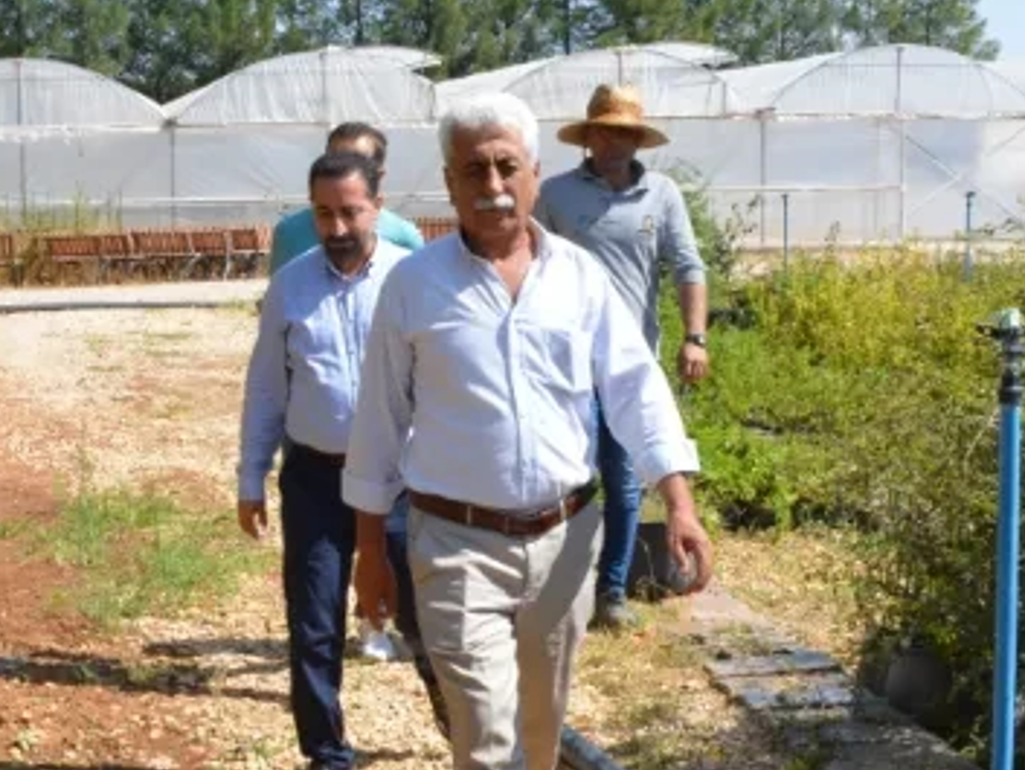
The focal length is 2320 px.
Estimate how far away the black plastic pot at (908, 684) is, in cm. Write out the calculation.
Edges: (864, 652), (956, 707)
True size ≈ 30.6 cm
Apparent size = √((956 − 864)² + (707 − 652)²) = 107 px
Distance = focal length × true size / apparent size = 2320 × 30.6 / 107 = 663.5 cm
